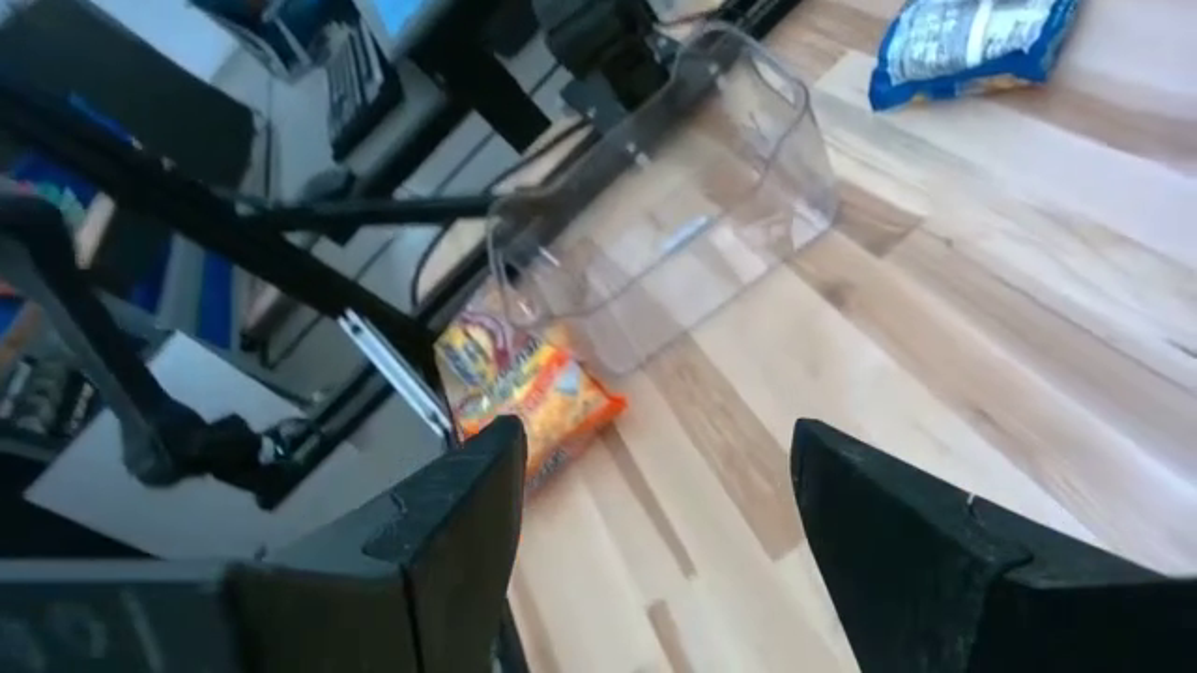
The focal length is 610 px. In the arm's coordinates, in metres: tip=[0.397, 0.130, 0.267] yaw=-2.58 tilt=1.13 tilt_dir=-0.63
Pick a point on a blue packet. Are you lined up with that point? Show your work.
Blue packet: pixel (973, 43)
Going straight down, the gripper lands at: (990, 654)
Gap right in the picture ≈ 0.115 m, after correcting for the viewing angle (in raw pixels, the point is left of the landing spot)
Gap up in the picture ≈ 0.352 m
Picture right, in the arm's axes = (cos(yaw), sin(yaw)) = (cos(-2.58), sin(-2.58)) = (-0.846, -0.533)
Picture up, in the arm's axes = (-sin(yaw), cos(yaw)) = (0.533, -0.846)
Move = gap right * picture right + gap up * picture up = 0.115 * (-0.846, -0.533) + 0.352 * (0.533, -0.846) = (0.090, -0.359) m
Target = tip + move = (0.397, 0.130) + (0.090, -0.359) = (0.487, -0.229) m
Distance to move = sqrt(0.090^2 + (-0.359)^2) = 0.370 m
Lined up (within 0.02 m)? 0.370 >= 0.02, so no
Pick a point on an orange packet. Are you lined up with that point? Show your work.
Orange packet: pixel (533, 404)
Going straight down, the gripper lands at: (990, 654)
Gap right in the picture ≈ -0.259 m
Gap up in the picture ≈ 0.199 m
Picture right, in the arm's axes = (cos(yaw), sin(yaw)) = (cos(-2.58), sin(-2.58)) = (-0.846, -0.533)
Picture up, in the arm's axes = (-sin(yaw), cos(yaw)) = (0.533, -0.846)
Move = gap right * picture right + gap up * picture up = -0.259 * (-0.846, -0.533) + 0.199 * (0.533, -0.846) = (0.325, -0.030) m
Target = tip + move = (0.397, 0.130) + (0.325, -0.030) = (0.722, 0.100) m
Distance to move = sqrt(0.325^2 + (-0.030)^2) = 0.326 m
Lined up (within 0.02 m)? 0.326 >= 0.02, so no
